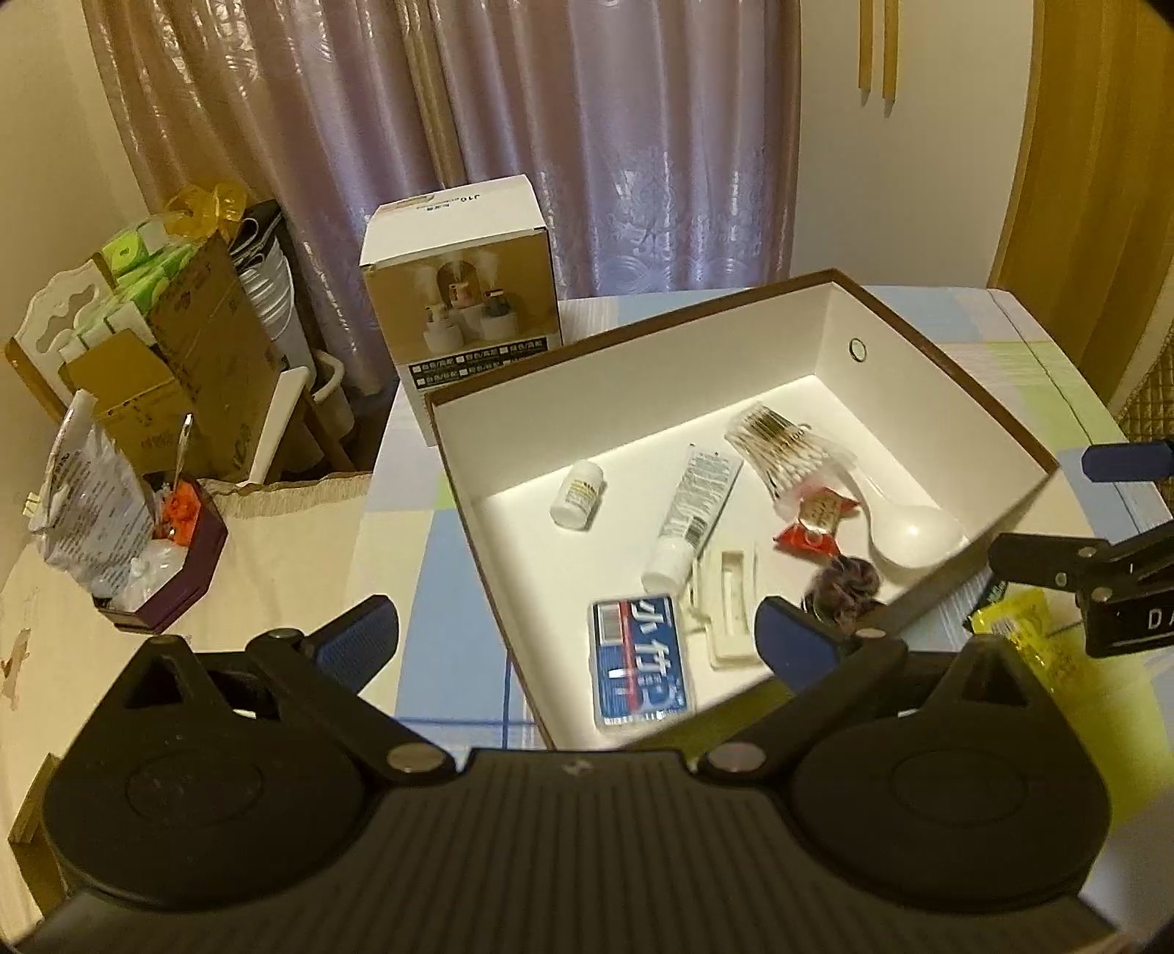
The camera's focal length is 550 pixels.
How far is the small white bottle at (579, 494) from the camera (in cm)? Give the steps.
Physical size ≈ 5.3 cm
Endpoints: (564, 528), (594, 463)
Size in the image = sqrt((594 - 564)^2 + (528 - 463)^2) = 72 px
Distance = focal length * physical size / size in the image = 550 * 5.3 / 72 = 40.5 cm
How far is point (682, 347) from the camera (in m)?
0.394
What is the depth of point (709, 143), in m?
1.193
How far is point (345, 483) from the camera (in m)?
0.838
